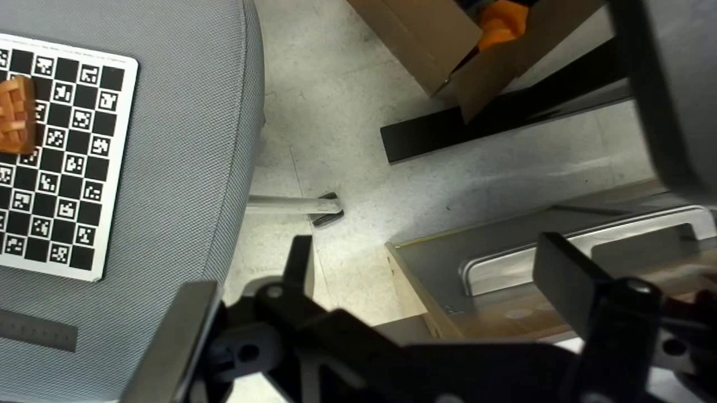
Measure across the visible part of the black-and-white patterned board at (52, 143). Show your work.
Actual size ≈ 20.2 cm
Edges: (32, 270), (69, 46)
Apparent size = √((69 − 32)² + (270 − 46)²) = 227 px
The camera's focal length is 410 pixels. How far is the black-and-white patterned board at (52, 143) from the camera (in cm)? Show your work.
Distance from the camera = focal length × actual size / apparent size = 410 × 20.2 / 227 = 36.5 cm
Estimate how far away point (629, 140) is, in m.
0.848
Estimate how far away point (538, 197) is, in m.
0.853
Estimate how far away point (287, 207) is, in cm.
74.1
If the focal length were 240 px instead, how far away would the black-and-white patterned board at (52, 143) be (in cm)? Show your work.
Distance from the camera = focal length × actual size / apparent size = 240 × 20.2 / 227 = 21.4 cm
